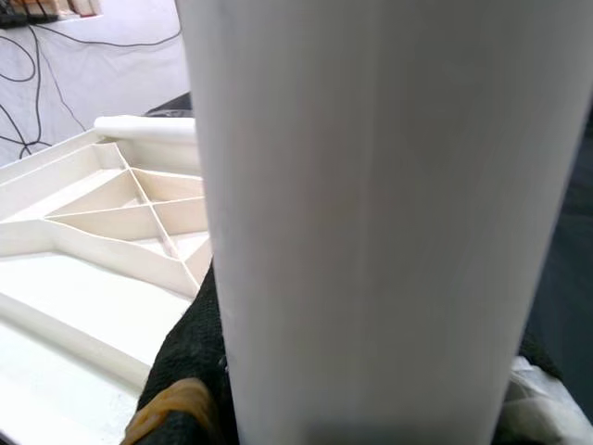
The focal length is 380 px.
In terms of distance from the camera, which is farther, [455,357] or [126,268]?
[126,268]

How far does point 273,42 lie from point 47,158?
360 millimetres

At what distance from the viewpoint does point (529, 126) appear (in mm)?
43

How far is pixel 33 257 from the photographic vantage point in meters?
0.243

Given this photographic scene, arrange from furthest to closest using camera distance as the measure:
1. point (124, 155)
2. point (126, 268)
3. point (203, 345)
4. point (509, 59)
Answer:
point (124, 155)
point (126, 268)
point (203, 345)
point (509, 59)

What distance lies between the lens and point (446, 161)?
0.044 metres

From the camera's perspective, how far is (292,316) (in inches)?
2.16

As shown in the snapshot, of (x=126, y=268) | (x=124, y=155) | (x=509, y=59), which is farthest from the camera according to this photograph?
(x=124, y=155)

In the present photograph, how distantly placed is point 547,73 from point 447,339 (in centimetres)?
3.6

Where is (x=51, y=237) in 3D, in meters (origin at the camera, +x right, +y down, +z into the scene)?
(-0.162, 0.012, 0.244)

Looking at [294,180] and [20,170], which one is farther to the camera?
[20,170]

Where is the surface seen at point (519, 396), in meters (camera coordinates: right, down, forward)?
(0.037, 0.029, 0.062)

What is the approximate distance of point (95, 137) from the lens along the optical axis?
390mm

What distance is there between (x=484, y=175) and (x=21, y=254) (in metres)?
0.287

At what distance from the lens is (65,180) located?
1.066 ft

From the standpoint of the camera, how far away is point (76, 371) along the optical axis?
17.4 centimetres

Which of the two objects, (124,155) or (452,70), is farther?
(124,155)

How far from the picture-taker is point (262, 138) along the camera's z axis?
48 mm

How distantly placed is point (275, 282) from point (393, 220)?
0.75 inches

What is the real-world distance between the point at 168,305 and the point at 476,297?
0.592 ft

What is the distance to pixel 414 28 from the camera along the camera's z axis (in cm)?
4.0

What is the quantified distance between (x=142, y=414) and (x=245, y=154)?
1.80 inches

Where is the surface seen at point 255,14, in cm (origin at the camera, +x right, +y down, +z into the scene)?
(-0.5, -2.3, 4.2)
